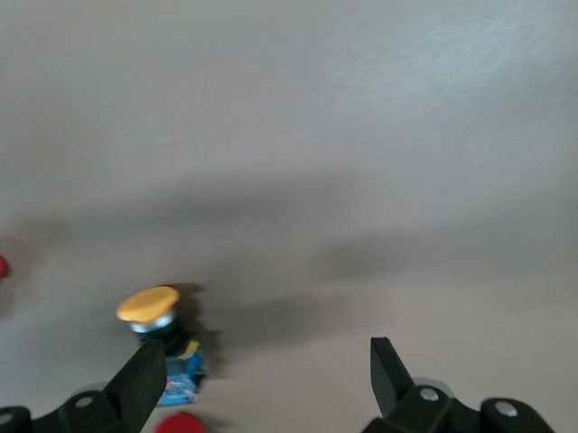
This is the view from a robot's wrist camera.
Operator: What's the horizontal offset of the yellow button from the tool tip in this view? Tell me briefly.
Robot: Estimate: 8.3 cm to the left.
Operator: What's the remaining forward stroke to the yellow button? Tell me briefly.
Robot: 6.6 cm or so.
